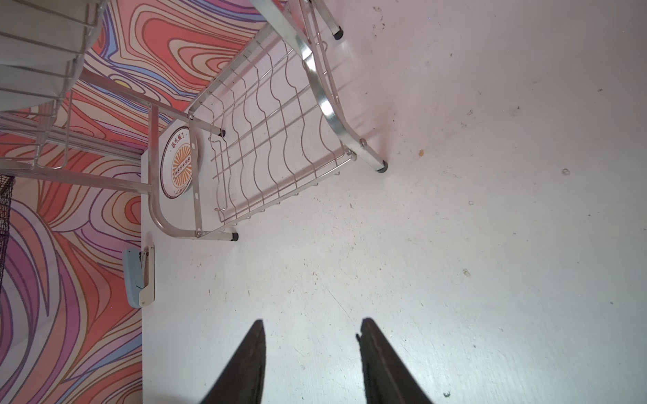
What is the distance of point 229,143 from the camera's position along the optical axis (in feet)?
1.65

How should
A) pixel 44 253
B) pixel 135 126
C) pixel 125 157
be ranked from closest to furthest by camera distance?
pixel 44 253
pixel 135 126
pixel 125 157

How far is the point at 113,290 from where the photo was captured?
2.067 ft

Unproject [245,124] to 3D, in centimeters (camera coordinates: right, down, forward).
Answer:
(-16.8, -15.5, 47.9)

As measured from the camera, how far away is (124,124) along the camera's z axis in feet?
2.20

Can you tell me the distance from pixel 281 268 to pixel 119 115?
0.68m

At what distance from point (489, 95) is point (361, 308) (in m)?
0.28

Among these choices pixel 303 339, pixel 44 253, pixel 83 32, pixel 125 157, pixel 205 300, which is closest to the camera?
pixel 83 32

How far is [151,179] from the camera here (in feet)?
1.14

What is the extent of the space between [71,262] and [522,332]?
92.9cm

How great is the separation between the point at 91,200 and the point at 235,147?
1.778ft

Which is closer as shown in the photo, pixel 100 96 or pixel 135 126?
pixel 100 96

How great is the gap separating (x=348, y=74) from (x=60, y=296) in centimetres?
83.2

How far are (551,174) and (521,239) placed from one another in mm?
63

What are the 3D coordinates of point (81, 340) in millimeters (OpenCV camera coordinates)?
(-615, 331, 549)

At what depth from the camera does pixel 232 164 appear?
48.3 cm

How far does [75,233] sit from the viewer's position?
59.8 centimetres

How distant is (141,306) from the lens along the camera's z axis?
1.850 feet

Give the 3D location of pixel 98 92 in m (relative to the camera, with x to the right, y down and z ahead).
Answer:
(-0.588, -0.269, 0.563)

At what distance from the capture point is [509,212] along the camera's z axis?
0.25 meters

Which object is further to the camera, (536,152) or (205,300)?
(205,300)

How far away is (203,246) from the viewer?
0.51 m

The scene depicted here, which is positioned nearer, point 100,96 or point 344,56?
point 344,56
